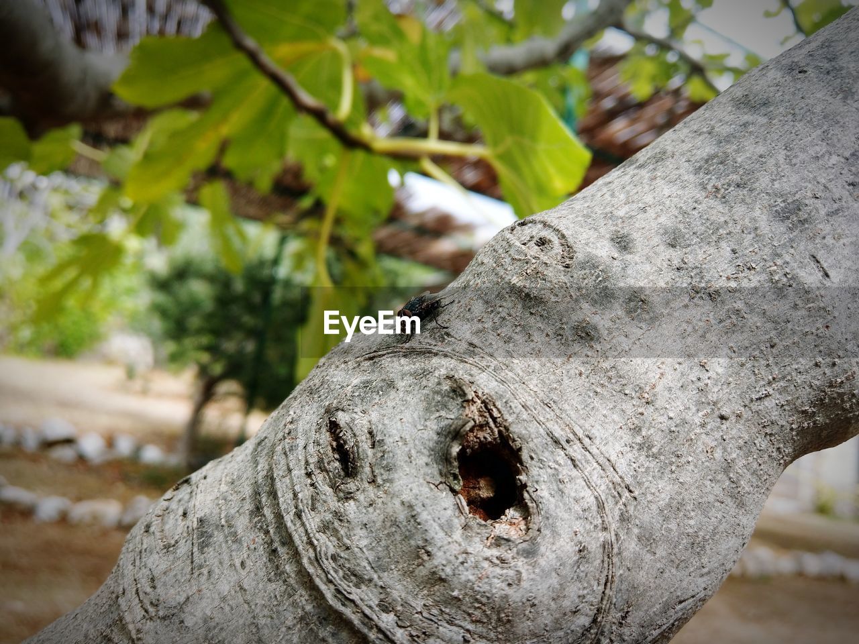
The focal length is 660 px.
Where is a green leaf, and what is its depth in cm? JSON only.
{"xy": [522, 141], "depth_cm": 39.3}
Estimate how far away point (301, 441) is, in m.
0.213
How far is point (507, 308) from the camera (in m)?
0.215
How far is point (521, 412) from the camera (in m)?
0.203
